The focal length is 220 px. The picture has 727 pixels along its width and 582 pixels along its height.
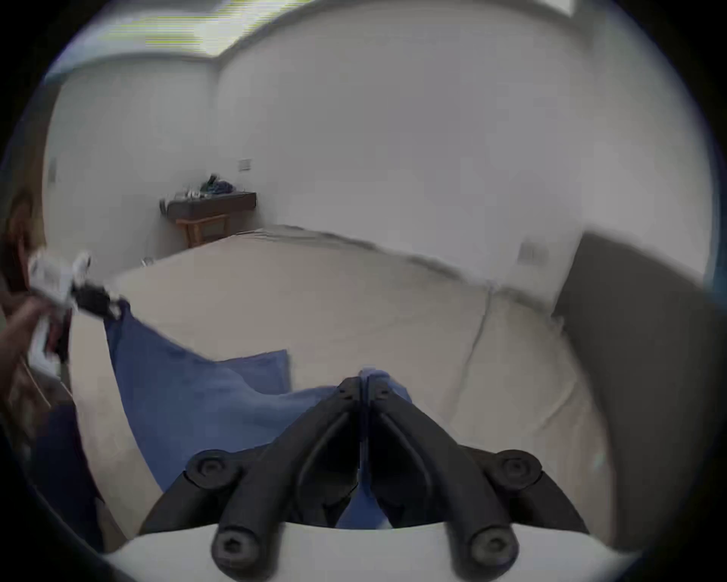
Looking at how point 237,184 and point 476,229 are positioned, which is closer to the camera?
point 476,229

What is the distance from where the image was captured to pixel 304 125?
3.786 feet

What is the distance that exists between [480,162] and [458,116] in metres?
0.280

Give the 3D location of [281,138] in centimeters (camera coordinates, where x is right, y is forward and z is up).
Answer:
(-61.0, 125.9, 113.9)

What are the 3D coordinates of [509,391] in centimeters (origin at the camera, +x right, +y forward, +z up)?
(41.5, 47.6, -28.4)

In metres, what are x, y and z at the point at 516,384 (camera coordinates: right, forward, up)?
(0.460, 0.503, -0.278)

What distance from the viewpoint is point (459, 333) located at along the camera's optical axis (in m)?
0.699

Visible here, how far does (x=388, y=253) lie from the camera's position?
1.271 metres

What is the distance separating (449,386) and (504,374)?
224mm

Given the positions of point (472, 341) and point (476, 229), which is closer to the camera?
point (472, 341)

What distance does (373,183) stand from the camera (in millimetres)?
1147

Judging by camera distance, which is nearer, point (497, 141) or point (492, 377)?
point (492, 377)

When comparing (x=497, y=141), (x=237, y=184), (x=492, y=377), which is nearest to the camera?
(x=492, y=377)

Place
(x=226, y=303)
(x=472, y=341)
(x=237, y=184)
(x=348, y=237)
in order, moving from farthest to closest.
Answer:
(x=237, y=184) → (x=348, y=237) → (x=472, y=341) → (x=226, y=303)

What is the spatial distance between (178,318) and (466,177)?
4.378 feet

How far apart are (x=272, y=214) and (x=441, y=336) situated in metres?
1.519

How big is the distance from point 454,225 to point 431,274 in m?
0.299

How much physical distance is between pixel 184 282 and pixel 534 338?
1464 millimetres

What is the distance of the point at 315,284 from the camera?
0.807 metres

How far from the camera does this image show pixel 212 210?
4.025 feet

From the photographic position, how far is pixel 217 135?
150.4cm

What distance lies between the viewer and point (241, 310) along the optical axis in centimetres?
57.8

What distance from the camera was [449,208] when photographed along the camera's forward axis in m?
1.029
